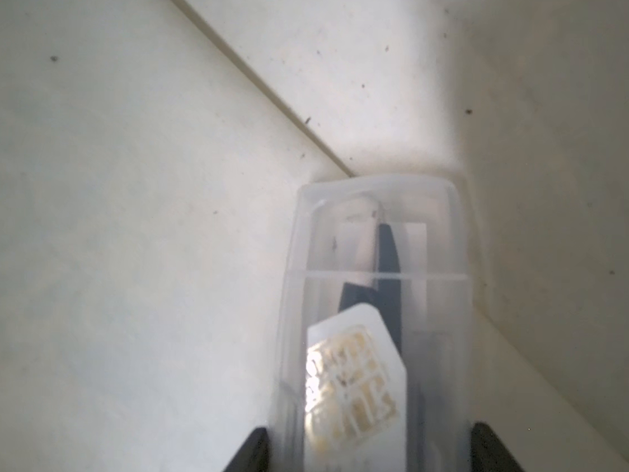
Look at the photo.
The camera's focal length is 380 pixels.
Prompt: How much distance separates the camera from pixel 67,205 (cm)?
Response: Looking through the camera, pixel 67,205 is about 10.7 cm away.

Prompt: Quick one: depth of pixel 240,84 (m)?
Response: The camera sees pixel 240,84 at a depth of 0.102 m.

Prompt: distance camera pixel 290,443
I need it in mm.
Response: Pixel 290,443 sits 90 mm from the camera.

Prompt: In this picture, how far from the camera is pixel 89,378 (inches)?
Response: In this image, the depth of pixel 89,378 is roughly 4.4 in.

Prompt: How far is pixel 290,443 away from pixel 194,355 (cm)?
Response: The direct distance between pixel 290,443 and pixel 194,355 works out to 3.9 cm.

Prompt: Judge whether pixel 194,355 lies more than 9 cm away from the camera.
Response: Yes

